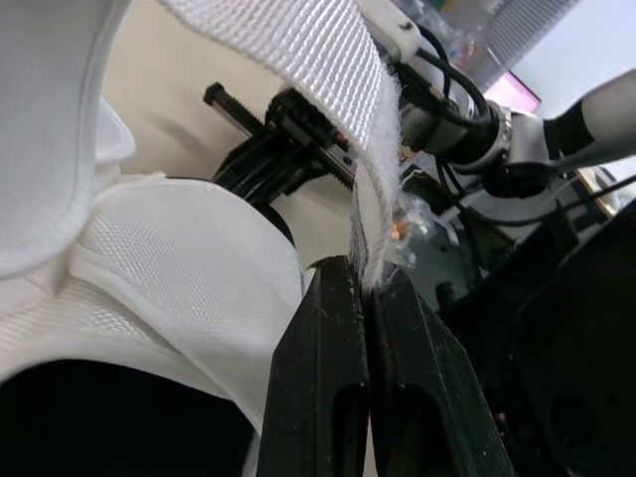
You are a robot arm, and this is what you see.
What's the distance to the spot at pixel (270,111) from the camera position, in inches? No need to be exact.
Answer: ~8 in
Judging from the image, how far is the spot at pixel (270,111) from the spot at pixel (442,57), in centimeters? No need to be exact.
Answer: ~14 cm
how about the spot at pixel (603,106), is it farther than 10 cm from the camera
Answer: yes
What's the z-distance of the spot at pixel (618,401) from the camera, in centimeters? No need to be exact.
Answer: ~21 cm
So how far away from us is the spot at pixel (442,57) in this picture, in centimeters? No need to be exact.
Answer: ~27 cm
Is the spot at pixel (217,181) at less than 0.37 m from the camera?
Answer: yes
